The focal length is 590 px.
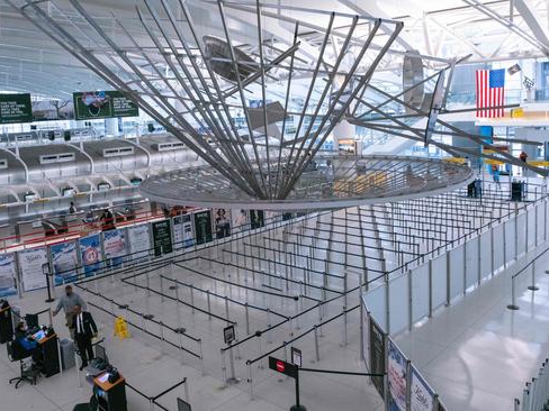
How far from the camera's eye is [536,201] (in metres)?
24.5

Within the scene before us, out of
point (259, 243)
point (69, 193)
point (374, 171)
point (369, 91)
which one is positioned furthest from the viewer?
point (369, 91)

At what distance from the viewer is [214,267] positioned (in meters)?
19.3

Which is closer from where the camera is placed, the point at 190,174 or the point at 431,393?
the point at 431,393

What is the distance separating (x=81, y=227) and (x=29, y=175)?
22.2 ft

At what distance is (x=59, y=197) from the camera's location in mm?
29427

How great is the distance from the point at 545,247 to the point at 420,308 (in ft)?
28.5

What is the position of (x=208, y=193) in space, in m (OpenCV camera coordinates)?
(-1.57, -0.28, 14.06)

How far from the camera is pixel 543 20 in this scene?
91.8ft

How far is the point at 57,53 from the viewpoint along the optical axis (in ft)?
120

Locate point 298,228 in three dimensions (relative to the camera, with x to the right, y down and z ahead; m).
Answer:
(0.95, 0.91, 23.39)

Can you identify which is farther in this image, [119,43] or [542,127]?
[542,127]

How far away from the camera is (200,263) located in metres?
19.9

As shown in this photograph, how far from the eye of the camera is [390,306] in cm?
1235

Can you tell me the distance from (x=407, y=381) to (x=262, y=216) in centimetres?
1680

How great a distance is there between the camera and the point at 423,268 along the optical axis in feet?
44.0

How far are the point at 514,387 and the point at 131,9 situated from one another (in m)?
20.6

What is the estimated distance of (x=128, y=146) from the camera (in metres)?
34.9

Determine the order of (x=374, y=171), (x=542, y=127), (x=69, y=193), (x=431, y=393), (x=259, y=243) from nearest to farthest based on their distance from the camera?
(x=431, y=393)
(x=374, y=171)
(x=259, y=243)
(x=69, y=193)
(x=542, y=127)

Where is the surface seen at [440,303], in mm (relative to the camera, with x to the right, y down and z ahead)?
(4009, 2382, 14498)

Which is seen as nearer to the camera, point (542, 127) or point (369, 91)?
point (542, 127)

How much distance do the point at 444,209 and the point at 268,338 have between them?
624 inches

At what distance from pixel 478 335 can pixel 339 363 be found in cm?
334
